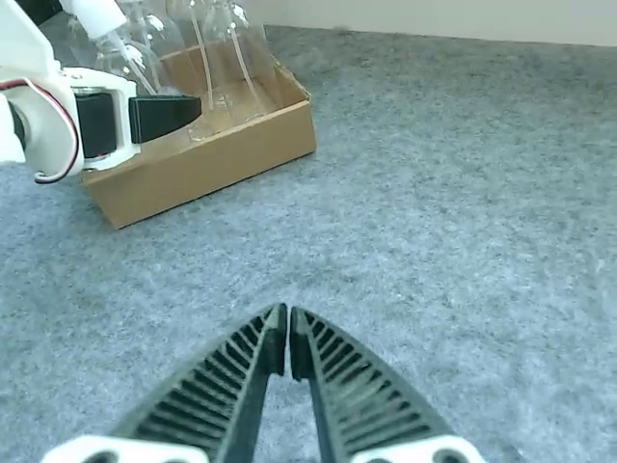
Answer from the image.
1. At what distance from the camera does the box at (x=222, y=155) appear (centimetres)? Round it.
29
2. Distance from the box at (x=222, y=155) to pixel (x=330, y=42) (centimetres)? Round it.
22
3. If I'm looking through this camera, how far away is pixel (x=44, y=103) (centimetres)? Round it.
20
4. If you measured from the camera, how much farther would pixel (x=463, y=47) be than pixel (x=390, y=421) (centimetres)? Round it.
31
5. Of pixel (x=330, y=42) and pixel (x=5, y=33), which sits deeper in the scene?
pixel (x=330, y=42)
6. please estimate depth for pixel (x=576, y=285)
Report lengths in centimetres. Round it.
22
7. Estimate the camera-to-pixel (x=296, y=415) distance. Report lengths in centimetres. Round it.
19
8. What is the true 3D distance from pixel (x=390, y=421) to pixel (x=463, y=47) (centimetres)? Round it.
39
